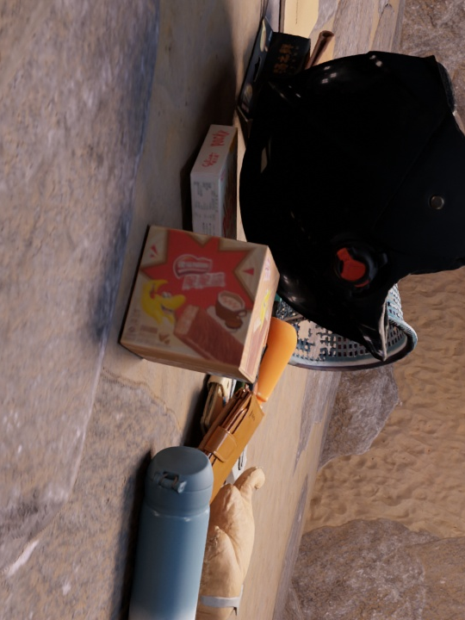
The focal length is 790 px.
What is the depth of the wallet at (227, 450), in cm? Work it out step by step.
Endpoints: (263, 411), (210, 501)
Physical size ≈ 11.4 cm
Apparent size = √((263 - 210)² + (501 - 411)²) = 104 px
Distance = focal length · physical size / apparent size = 790 · 11.4 / 104 = 86.6 cm
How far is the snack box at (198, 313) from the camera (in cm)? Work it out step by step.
Endpoints: (132, 286), (270, 317)
Physical size ≈ 10.8 cm
Apparent size = √((270 - 132)² + (317 - 286)²) = 141 px
Distance = focal length · physical size / apparent size = 790 · 10.8 / 141 = 60.5 cm
